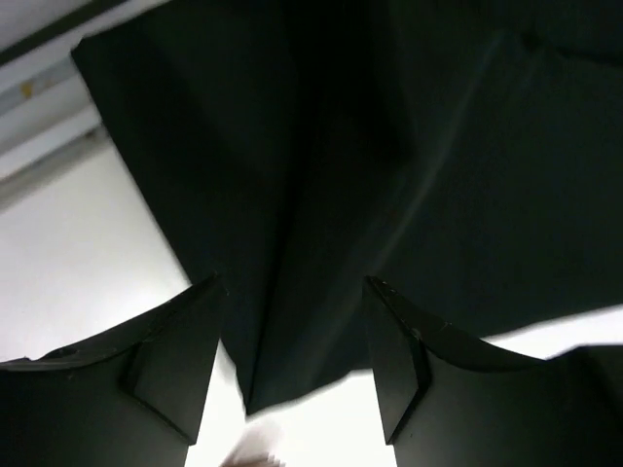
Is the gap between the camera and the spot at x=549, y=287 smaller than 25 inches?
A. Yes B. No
A. Yes
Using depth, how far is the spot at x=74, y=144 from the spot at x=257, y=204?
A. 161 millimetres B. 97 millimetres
B. 97 millimetres
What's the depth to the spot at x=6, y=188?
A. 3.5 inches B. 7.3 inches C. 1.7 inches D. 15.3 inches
B. 7.3 inches
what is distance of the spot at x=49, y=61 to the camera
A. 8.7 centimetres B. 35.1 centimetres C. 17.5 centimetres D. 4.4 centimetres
C. 17.5 centimetres
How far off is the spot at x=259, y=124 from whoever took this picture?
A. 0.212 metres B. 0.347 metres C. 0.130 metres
A. 0.212 metres
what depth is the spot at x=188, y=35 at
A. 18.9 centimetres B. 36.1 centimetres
A. 18.9 centimetres
